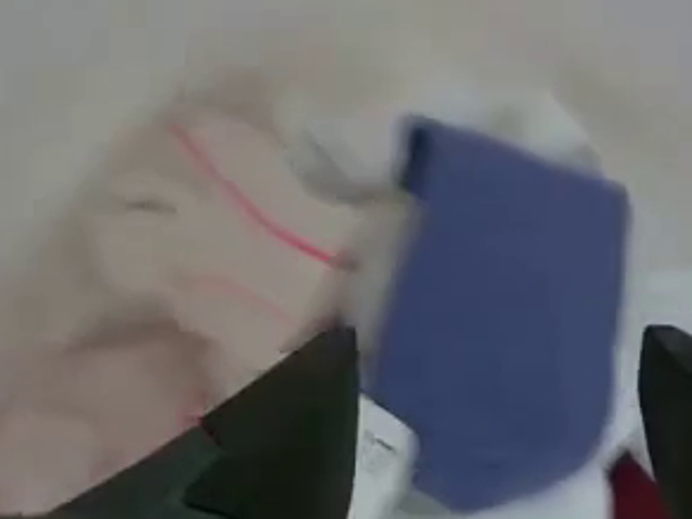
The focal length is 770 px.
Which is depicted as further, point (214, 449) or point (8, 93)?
point (8, 93)

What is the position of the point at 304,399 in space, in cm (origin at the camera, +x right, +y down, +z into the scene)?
(-0.4, 1.5, 8.3)

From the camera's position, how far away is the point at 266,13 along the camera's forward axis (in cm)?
30.4

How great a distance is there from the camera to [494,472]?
0.747 ft

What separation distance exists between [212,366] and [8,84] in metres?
0.136

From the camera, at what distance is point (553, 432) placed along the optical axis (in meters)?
0.232

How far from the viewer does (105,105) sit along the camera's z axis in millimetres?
301

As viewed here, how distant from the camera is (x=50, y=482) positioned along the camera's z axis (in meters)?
0.289

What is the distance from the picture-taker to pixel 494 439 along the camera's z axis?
229 mm

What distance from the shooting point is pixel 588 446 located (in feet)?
0.763

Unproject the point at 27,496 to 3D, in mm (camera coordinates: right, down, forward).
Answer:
(-112, 84, 289)

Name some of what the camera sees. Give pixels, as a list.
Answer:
- blue garment (496, 309)

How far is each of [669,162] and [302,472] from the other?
10.74 inches

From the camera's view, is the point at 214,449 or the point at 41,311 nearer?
the point at 214,449

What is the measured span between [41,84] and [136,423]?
13.4cm

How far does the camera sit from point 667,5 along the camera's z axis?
11.77 inches

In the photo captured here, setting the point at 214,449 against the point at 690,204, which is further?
the point at 690,204

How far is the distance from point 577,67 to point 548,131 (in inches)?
1.75
